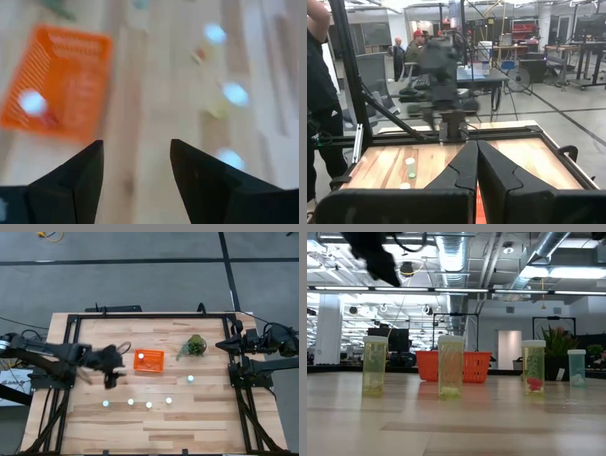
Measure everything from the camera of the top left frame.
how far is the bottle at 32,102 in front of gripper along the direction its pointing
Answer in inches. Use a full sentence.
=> The forward distance from the fingertips along the approach axis to the bottle at 32,102 is 5.0 inches.
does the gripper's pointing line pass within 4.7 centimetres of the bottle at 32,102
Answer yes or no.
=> No
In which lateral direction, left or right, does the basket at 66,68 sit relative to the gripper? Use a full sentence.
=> To center on the basket at 66,68, the arm must translate left.
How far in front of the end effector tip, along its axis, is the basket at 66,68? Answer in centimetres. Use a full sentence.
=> The forward offset of the basket at 66,68 from the gripper's fingertips along the tool axis is 23.2 centimetres.
